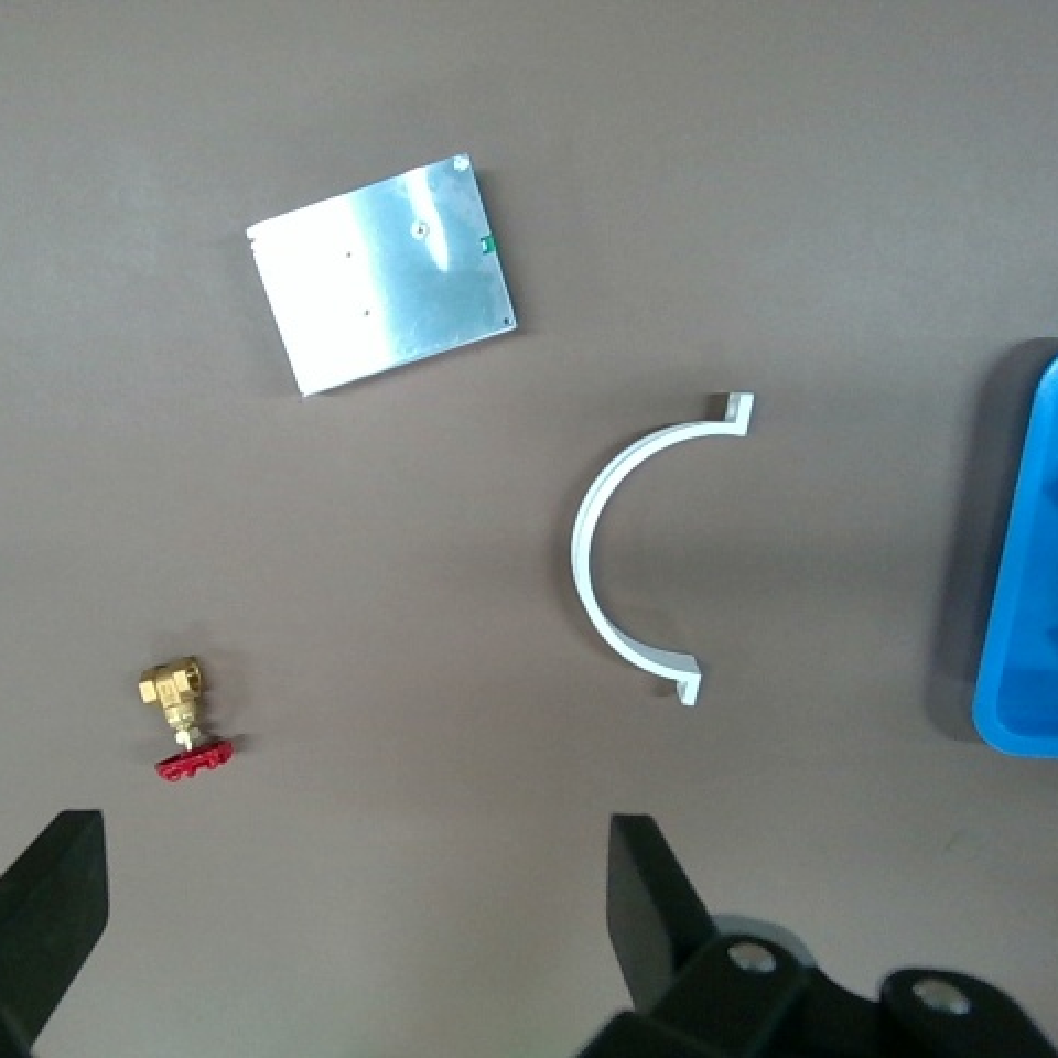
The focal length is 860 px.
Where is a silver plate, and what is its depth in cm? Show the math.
Pixel: (382, 274)
Edge pixels: (274, 310), (492, 240)
Size in pixels = √((492 - 274)² + (310 - 240)²) = 229 px
Physical size ≈ 12.9 cm
Distance = focal length × physical size / size in pixels = 860 × 12.9 / 229 = 48.4 cm
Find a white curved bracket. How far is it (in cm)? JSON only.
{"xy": [675, 666], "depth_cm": 54.5}
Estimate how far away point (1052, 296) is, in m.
0.506
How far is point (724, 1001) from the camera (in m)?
0.096
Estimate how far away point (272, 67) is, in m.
0.491
